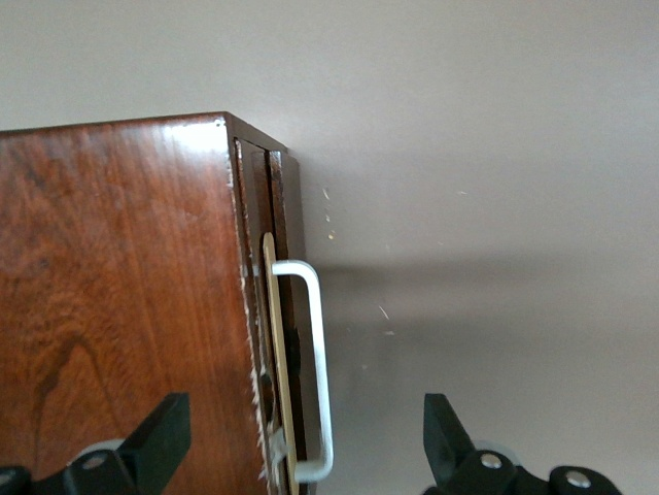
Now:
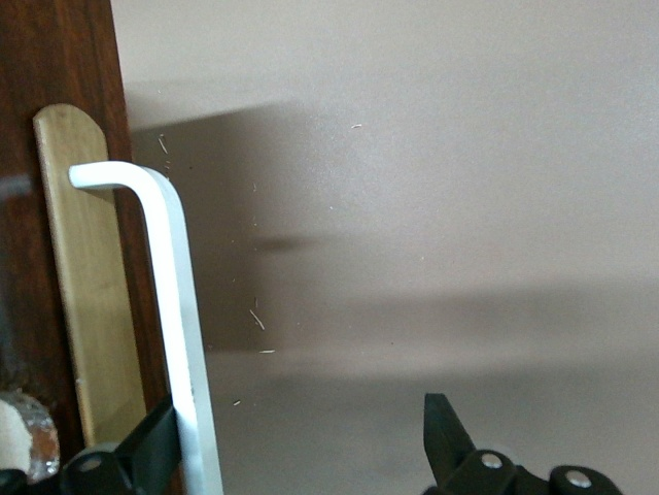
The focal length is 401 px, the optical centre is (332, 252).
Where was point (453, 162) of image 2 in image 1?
[521, 220]
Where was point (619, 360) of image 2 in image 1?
[602, 339]
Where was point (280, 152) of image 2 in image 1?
[411, 204]
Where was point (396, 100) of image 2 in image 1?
[491, 178]
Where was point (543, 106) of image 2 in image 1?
[577, 190]
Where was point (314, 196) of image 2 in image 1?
[431, 235]
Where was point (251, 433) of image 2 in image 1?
[373, 386]
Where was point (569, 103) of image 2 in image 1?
[592, 190]
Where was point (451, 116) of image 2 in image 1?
[523, 191]
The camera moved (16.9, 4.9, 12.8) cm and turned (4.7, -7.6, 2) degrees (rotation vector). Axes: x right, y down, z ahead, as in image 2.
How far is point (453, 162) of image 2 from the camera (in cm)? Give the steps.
Match in image 1: (521, 220)
Lens distortion: small
With the camera's turn undone = (521, 220) rotated by (-4.7, 7.6, -2) degrees = (589, 244)
Disparity in x = 589 - 453 = 136 px
Pixels from centre = 589 - 332 = 257 px
Depth = (focal length * move right - pixels from centre * move ahead) / disparity = (401 * 16.9 - 257 * 12.8) / 136 = (6776.9 - 3289.6) / 136 = 3487.3 / 136 = 25.6 cm
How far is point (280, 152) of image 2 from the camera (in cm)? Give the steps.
Match in image 1: (411, 204)
Lens distortion: small
With the camera's turn undone = (411, 204) rotated by (-4.7, 7.6, -2) degrees = (466, 232)
Disparity in x = 466 - 280 = 186 px
Pixels from centre = 466 - 332 = 134 px
Depth = (focal length * move right - pixels from centre * move ahead) / disparity = (401 * 16.9 - 134 * 12.8) / 186 = (6776.9 - 1715.2) / 186 = 5061.7 / 186 = 27.2 cm
